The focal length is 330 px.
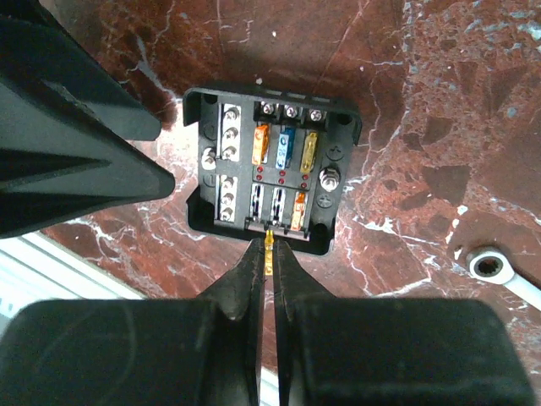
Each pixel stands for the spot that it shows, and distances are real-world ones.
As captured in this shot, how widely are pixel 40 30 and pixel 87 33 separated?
0.176ft

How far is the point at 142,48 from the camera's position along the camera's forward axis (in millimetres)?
186

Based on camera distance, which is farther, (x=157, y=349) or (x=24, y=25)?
(x=24, y=25)

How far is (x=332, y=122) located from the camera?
6.77 inches

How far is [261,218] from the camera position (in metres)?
0.20

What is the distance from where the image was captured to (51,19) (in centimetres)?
14.6

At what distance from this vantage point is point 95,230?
0.850 ft

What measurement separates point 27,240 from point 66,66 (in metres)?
0.20

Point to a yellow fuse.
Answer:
(269, 239)

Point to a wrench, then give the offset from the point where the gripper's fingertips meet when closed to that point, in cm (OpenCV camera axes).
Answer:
(494, 266), offset (14.2, 2.0, 5.3)

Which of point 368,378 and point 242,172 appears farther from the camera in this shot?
point 242,172

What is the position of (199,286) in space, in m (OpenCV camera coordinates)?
(-0.020, 0.022, 0.090)

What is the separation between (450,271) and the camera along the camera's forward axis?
0.22 metres

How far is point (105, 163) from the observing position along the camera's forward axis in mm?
119

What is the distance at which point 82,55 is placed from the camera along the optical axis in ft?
0.51

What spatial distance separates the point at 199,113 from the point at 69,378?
161 millimetres

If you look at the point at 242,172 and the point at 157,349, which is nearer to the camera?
the point at 157,349

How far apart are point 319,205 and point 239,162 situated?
0.177 feet

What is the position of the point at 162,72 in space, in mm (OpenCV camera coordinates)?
(-64, -77, 190)
